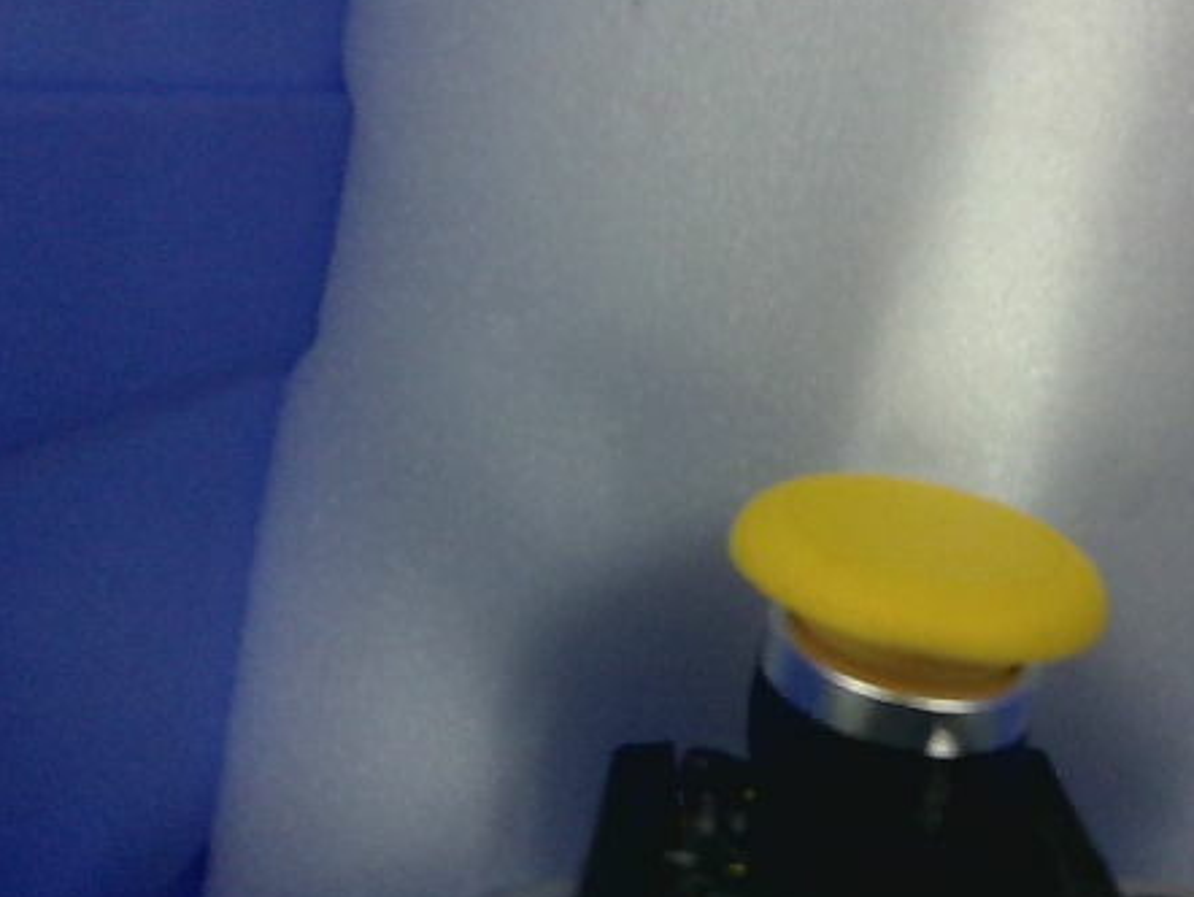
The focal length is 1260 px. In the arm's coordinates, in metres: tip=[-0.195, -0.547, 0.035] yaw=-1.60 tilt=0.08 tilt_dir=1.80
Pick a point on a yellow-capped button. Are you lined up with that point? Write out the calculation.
Yellow-capped button: pixel (919, 582)
Where the gripper would land: (827, 825)
Gap right in the picture ≈ 0.010 m
Gap up in the picture ≈ 0.039 m
Picture right, in the arm's axes = (cos(yaw), sin(yaw)) = (cos(-1.60), sin(-1.60)) = (-0.029, -1.000)
Picture up, in the arm's axes = (-sin(yaw), cos(yaw)) = (1.000, -0.029)
Move = gap right × picture right + gap up × picture up = 0.010 × (-0.029, -1.000) + 0.039 × (1.000, -0.029) = (0.039, -0.011) m
Target = tip + move = (-0.195, -0.547) + (0.039, -0.011) = (-0.156, -0.558) m
Length of the move = √(0.039² + (-0.011)²) = 0.041 m
Lined up (within 0.02 m)? 0.041 ≥ 0.02, so no
